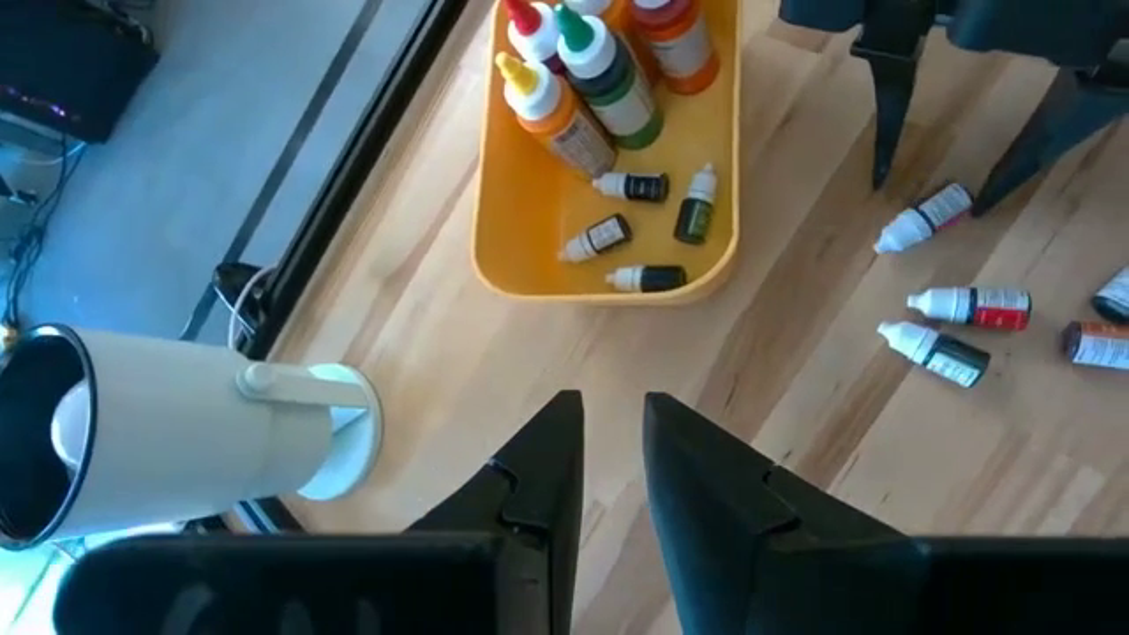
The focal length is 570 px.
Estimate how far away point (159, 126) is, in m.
2.161
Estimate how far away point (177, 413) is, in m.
0.294
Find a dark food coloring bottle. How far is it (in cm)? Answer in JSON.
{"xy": [935, 351], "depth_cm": 27.7}
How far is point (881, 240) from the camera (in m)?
0.301
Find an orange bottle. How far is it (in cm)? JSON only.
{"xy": [551, 112], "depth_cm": 30.7}
